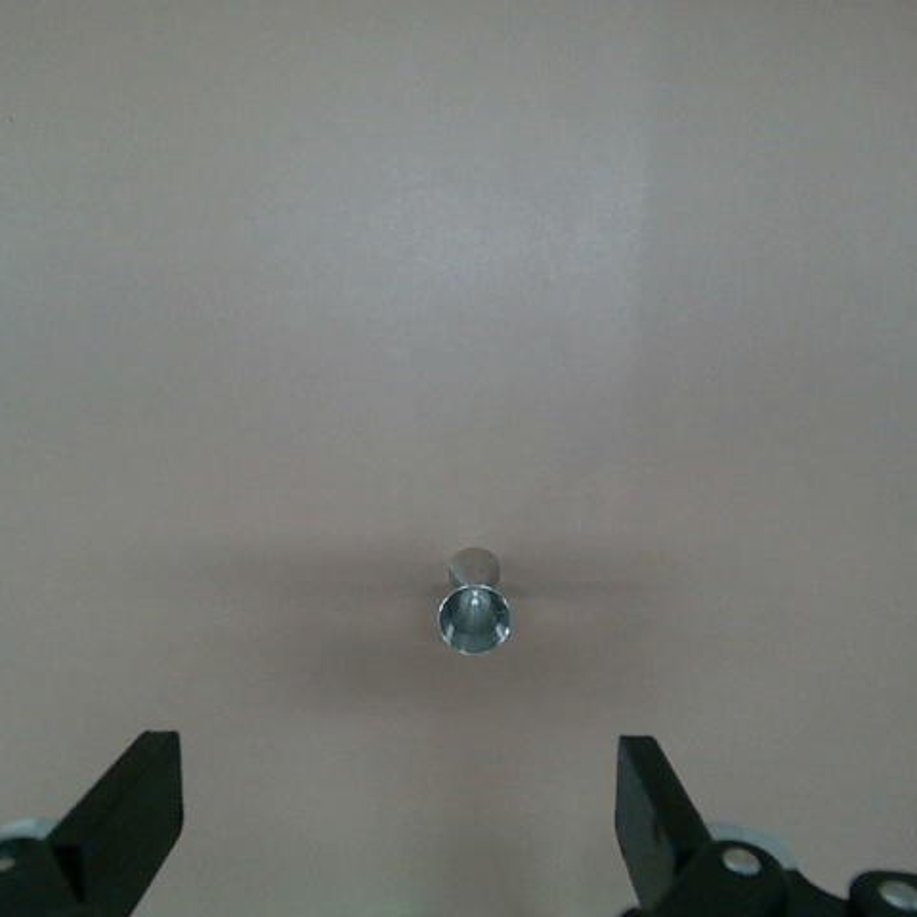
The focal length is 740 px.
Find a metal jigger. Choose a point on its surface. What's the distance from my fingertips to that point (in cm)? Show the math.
Where the fingertips would meet: pixel (404, 745), depth ≈ 16.4 cm
Metal jigger: pixel (474, 616), depth ≈ 49.5 cm
Forward = object depth - fingertip depth = 49.5 - 16.4 = 33.1 cm
Right of the fingertips ≈ 2.7 cm
Down from the fingertips ≈ 3.8 cm
Total distance = sqrt(forward^2 + right^2 + down^2) = sqrt(33.1^2 + 2.7^2 + 3.8^2) = 33.4 cm
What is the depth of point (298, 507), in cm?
58.9
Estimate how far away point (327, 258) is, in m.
0.562
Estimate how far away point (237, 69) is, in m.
0.542
